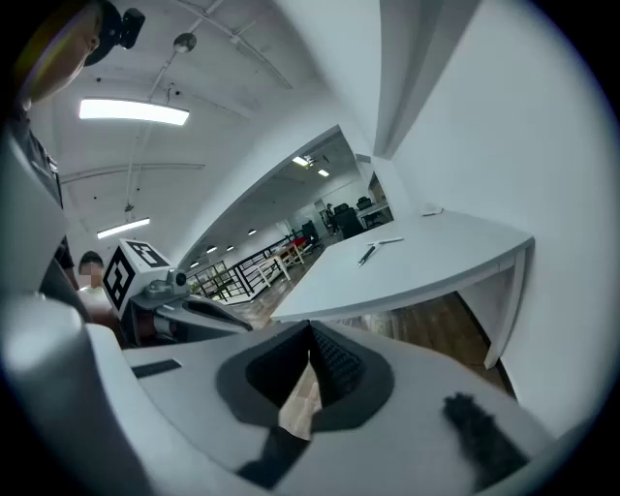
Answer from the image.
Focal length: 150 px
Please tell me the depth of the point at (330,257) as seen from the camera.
It's about 1.075 meters away.
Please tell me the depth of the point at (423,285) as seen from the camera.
It's about 0.327 meters away.
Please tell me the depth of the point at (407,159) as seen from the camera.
It's about 1.031 meters away.
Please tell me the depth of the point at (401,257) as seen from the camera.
It's about 0.539 meters away.
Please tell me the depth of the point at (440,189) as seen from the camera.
It's about 0.734 meters away.
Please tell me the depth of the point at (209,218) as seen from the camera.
It's about 3.014 meters away.
